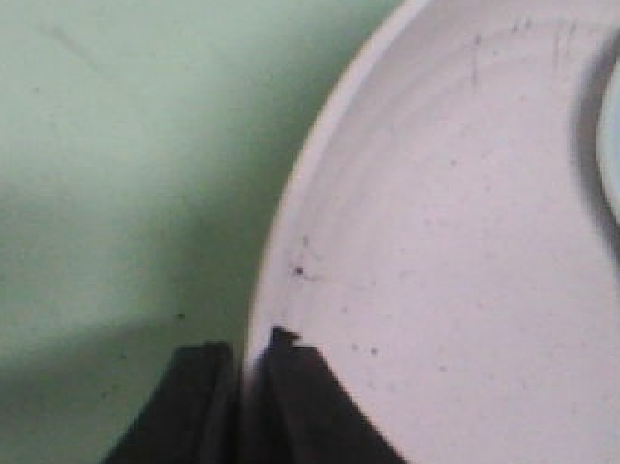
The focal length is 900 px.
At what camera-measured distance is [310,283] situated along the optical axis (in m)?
0.160

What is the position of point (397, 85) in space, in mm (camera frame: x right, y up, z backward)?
(16, 28, -172)

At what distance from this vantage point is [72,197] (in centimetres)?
15.5

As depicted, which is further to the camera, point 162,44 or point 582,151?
point 582,151

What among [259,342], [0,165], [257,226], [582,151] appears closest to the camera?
[259,342]

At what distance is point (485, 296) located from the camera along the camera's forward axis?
0.614 feet

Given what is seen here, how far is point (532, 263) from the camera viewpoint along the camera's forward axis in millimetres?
195

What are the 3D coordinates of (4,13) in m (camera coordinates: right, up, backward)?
(-0.056, 0.040, -0.159)

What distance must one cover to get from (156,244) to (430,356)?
0.188ft

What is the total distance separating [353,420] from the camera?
0.327 ft

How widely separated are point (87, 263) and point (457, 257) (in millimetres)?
75

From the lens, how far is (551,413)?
0.192 metres

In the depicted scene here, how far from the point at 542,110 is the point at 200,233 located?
8.2 cm

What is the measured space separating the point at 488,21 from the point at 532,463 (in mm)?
89

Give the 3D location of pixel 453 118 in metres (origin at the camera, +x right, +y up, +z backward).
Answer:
(0.029, 0.023, -0.187)

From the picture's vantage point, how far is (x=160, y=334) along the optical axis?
0.513 feet

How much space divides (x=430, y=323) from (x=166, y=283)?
5.3 cm

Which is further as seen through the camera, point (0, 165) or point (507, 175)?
point (507, 175)

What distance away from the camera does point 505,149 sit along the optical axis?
0.194 meters

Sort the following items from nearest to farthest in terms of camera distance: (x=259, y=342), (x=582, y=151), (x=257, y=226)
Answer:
(x=259, y=342) < (x=257, y=226) < (x=582, y=151)

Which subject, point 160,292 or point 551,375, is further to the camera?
point 551,375

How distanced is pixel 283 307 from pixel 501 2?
81 mm

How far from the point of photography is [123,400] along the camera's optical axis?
149 mm
